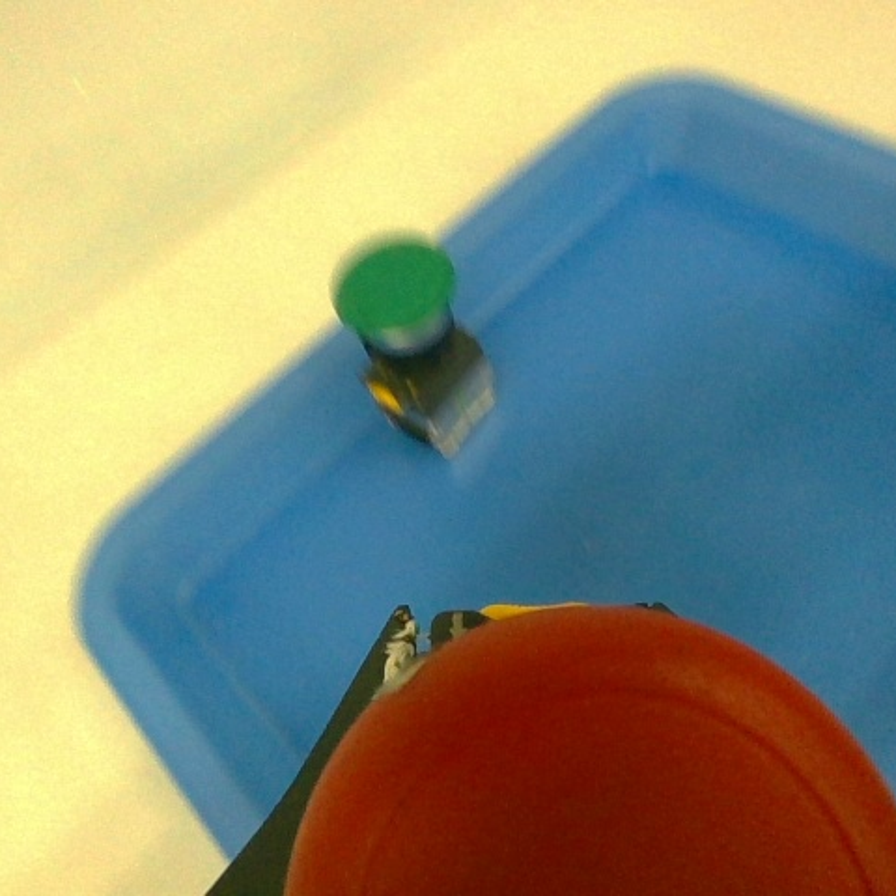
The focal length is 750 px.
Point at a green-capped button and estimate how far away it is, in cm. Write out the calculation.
Pixel: (394, 294)
Opposite edges: (337, 290), (450, 300)
Size in pixels = √((450 − 337)² + (300 − 290)²) = 113 px
Real size ≈ 3.4 cm
Depth = focal length × real size / size in pixels = 750 × 3.4 / 113 = 22.6 cm
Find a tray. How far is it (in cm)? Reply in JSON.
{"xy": [758, 327], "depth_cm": 28.1}
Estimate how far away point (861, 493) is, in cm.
24.4
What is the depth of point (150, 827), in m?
0.235
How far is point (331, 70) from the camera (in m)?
0.397
